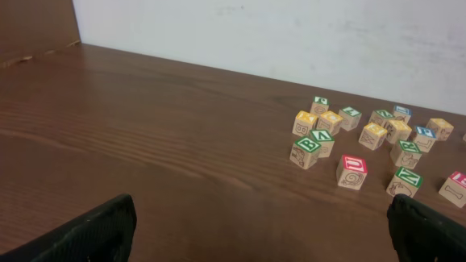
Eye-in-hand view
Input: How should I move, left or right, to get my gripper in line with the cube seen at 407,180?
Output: right
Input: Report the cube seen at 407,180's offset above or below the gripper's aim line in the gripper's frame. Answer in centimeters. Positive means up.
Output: -14.3
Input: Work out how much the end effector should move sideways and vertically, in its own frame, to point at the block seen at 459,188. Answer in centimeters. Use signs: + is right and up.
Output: (25.8, -15.7)
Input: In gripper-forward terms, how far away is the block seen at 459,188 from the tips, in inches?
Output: 7.5
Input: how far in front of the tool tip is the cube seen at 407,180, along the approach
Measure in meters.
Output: 0.188
